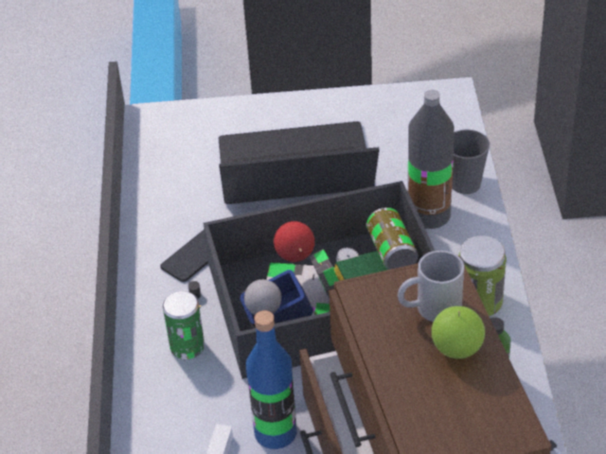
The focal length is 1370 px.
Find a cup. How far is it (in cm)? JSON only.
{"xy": [469, 160], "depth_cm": 273.3}
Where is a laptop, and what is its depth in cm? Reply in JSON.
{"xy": [295, 168], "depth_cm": 269.2}
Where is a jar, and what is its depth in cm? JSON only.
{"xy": [486, 270], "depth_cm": 248.1}
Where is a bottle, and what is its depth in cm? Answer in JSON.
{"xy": [271, 388], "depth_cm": 226.1}
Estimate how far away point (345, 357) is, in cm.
226.5
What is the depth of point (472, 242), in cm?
252.0
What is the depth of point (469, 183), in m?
2.788
